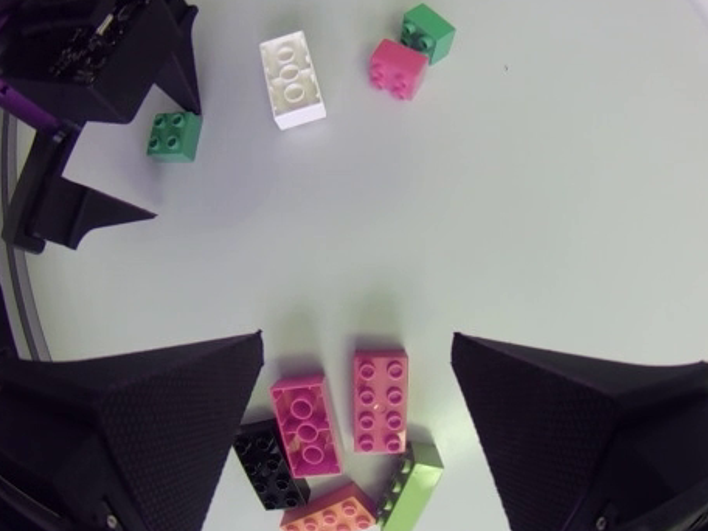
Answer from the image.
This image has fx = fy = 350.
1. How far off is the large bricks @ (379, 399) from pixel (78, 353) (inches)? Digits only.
10
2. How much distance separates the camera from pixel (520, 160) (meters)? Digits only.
0.21
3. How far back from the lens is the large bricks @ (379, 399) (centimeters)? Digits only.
20
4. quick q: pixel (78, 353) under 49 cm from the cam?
Yes
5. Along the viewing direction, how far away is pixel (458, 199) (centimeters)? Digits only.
21
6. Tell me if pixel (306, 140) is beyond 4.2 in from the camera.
Yes
